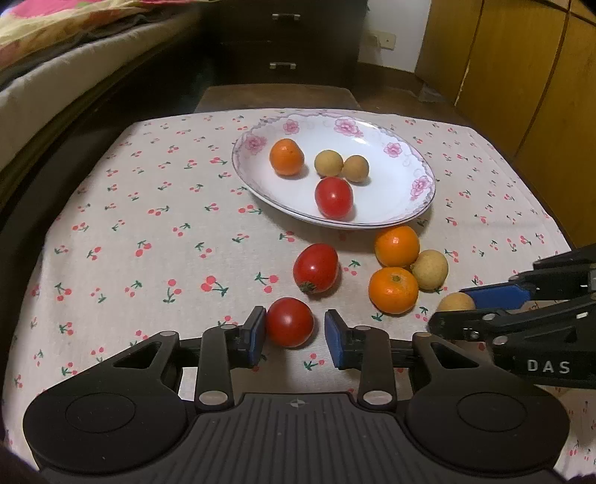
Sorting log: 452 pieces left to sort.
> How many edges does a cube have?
Twelve edges
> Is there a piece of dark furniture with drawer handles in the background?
Yes, there is dark furniture with drawer handles at the back.
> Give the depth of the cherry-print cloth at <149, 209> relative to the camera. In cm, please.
22.2
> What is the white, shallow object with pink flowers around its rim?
It is a plate.
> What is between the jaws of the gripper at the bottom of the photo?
A red tomato is between the jaws.
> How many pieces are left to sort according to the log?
There are 452 pieces left to sort.
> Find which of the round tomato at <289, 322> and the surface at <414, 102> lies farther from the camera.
surface at <414, 102>
